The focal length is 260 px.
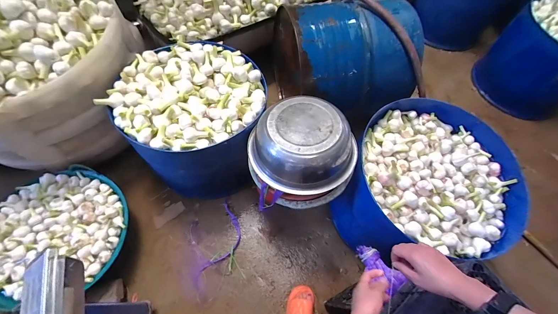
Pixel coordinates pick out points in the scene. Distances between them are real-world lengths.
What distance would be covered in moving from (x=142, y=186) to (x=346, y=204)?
100.4cm

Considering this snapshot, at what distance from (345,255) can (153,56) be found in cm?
120.5

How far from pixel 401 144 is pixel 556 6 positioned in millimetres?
1417

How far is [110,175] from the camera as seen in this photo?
1255 millimetres

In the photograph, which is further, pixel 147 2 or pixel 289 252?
pixel 147 2

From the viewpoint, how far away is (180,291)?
1.105 meters

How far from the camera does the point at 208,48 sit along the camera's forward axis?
1.131m

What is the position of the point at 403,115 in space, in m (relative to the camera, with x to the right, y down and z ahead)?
(0.518, -0.172, 1.082)

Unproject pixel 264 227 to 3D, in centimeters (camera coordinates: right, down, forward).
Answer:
(-6.9, 33.4, 123.9)

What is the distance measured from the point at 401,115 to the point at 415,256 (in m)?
0.747

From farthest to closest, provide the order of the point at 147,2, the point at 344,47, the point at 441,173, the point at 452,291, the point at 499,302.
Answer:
the point at 147,2, the point at 344,47, the point at 441,173, the point at 452,291, the point at 499,302

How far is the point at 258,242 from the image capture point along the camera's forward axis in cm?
119.5

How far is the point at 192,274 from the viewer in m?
1.128

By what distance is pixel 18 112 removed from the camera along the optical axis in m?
0.875

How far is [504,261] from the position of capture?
1175mm

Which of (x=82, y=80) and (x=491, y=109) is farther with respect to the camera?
(x=491, y=109)

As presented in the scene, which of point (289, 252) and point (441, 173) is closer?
point (441, 173)

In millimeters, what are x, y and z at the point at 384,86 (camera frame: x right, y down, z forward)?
(473, -317, 1163)

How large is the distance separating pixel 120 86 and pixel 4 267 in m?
0.816

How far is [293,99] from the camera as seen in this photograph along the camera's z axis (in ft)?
2.948

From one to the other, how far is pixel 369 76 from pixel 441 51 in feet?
2.880

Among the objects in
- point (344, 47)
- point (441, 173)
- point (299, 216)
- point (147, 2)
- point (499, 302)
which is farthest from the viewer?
point (147, 2)

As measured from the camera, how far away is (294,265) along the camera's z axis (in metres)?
1.148
